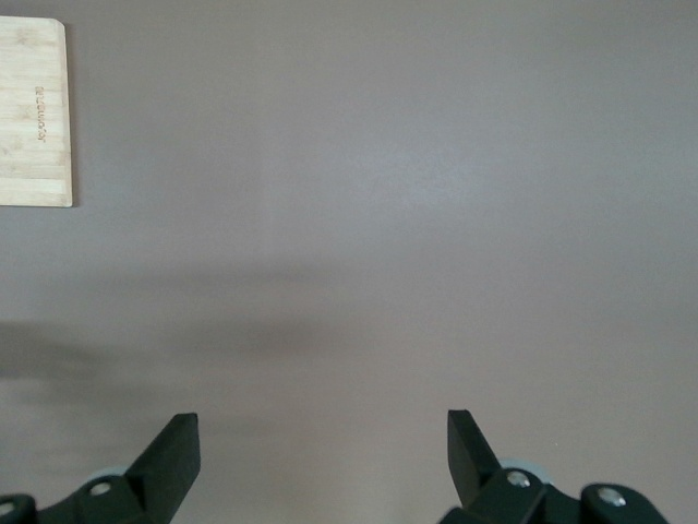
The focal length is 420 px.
Query: the spot at pixel (473, 366) further than 30 cm from cam
Result: Yes
Query: Can you estimate how far the spot at pixel (277, 305) is from the spot at pixel (152, 150)?
Result: 27.3 cm
Query: Please tell me the depth of the spot at pixel (683, 219) as seen from the camera.
Result: 59.3 cm
Query: Distance of the spot at pixel (648, 248) from camera < 50 cm?
Result: No
Query: What is the true 3D distance from the spot at pixel (173, 205) to the spot at pixel (683, 219)?
Result: 71.7 cm
Query: How far off is the spot at pixel (152, 150) from whoever took this picture?
Result: 57.3 cm
Query: How much distance separates the camera from the spot at pixel (277, 305)?
Result: 60.2 cm
Query: Is the spot at pixel (242, 42) less than 100 cm out from the lens?
Result: Yes
